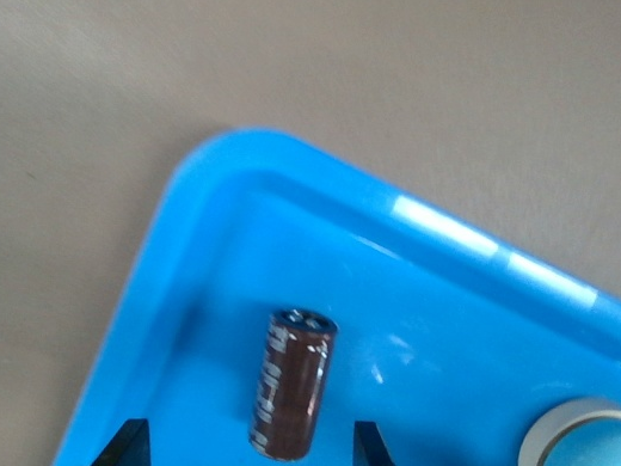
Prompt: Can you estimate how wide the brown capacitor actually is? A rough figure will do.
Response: Approx. 28 mm.

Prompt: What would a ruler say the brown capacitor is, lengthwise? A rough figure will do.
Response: Approx. 67 mm.

